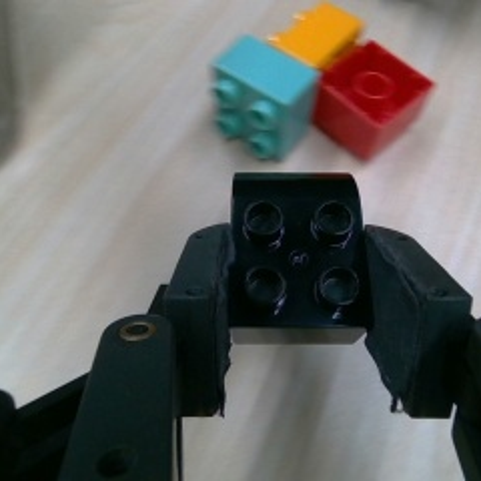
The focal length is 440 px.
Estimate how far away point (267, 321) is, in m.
0.09
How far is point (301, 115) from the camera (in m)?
0.16
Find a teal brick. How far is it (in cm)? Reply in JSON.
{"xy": [265, 83], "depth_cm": 14.3}
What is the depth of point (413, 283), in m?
0.07
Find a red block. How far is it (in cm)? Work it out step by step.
Location: (373, 91)
Opposite edges: (336, 141), (396, 58)
Size in the image = √((396 - 336)² + (141 - 58)²) = 102 px
Real size ≈ 3.7 cm
Depth = focal length · real size / size in the image = 440 · 3.7 / 102 = 16.0 cm
